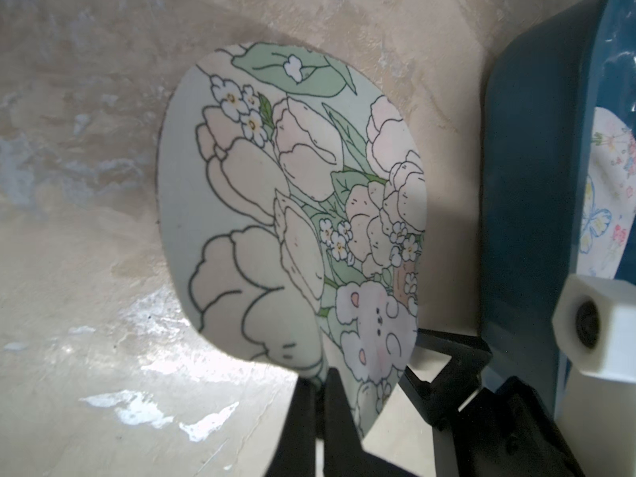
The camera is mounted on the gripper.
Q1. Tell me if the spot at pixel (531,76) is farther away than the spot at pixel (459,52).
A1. no

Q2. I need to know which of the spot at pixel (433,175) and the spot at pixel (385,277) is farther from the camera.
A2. spot at pixel (433,175)

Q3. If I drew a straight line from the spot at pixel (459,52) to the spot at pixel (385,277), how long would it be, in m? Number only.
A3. 0.146

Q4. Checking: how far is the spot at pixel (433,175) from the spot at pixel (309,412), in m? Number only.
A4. 0.159

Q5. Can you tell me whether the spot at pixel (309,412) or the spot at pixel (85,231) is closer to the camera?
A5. spot at pixel (309,412)

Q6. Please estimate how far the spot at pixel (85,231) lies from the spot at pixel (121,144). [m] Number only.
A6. 0.038

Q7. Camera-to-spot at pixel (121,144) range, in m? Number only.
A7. 0.115

